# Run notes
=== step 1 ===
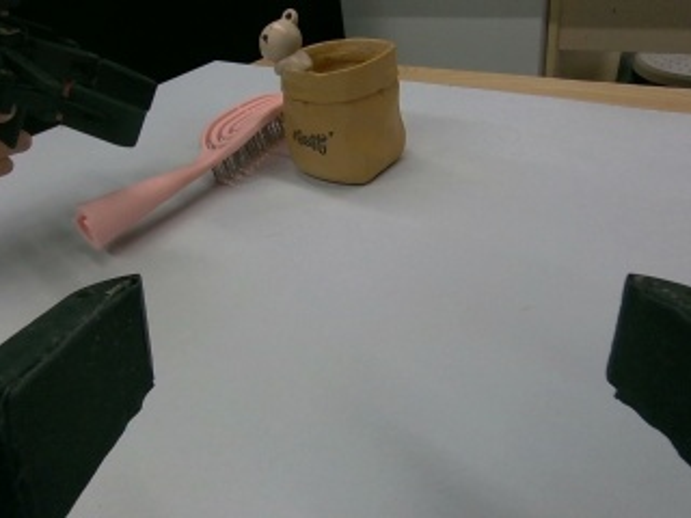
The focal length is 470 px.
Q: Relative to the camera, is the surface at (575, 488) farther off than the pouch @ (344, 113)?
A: No
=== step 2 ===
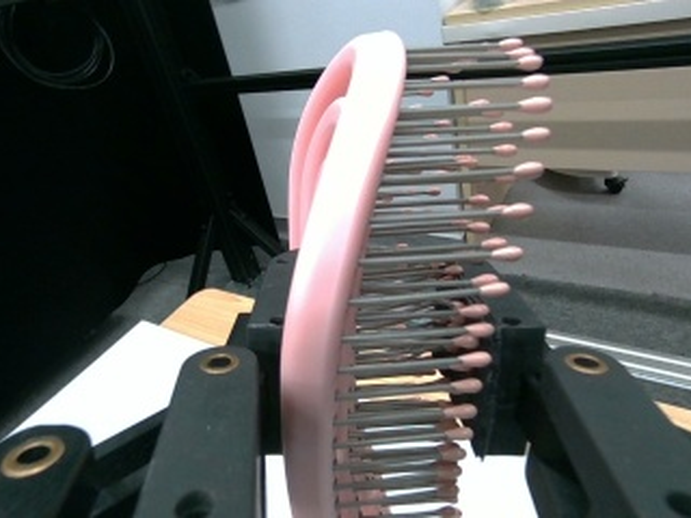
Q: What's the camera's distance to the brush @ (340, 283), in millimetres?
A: Approximately 67 millimetres
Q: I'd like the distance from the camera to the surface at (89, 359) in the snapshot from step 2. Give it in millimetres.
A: Approximately 1518 millimetres
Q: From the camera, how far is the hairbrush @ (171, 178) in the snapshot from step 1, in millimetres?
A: Approximately 321 millimetres
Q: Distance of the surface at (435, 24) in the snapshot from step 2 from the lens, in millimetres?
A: Approximately 1158 millimetres
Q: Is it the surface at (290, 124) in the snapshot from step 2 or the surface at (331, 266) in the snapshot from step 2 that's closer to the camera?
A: The surface at (331, 266) in the snapshot from step 2
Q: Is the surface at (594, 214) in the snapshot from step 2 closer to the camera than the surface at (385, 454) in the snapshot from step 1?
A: No
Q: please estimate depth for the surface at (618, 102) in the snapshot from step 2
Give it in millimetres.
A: Approximately 1145 millimetres
